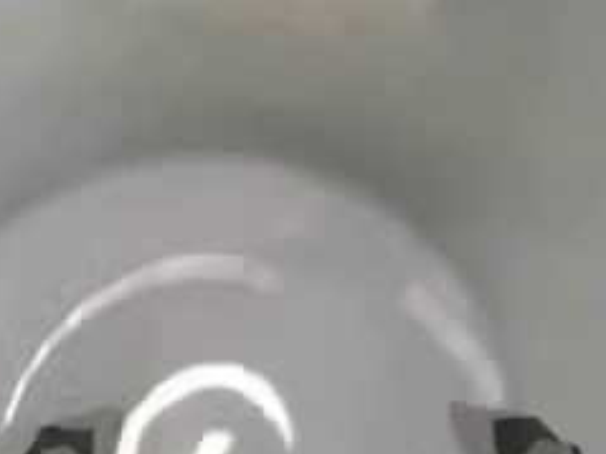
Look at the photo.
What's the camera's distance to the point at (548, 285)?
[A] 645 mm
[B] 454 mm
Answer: [B] 454 mm
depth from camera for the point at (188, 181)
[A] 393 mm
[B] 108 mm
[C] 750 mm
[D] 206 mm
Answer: [A] 393 mm
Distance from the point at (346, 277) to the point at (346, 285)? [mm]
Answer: 4 mm
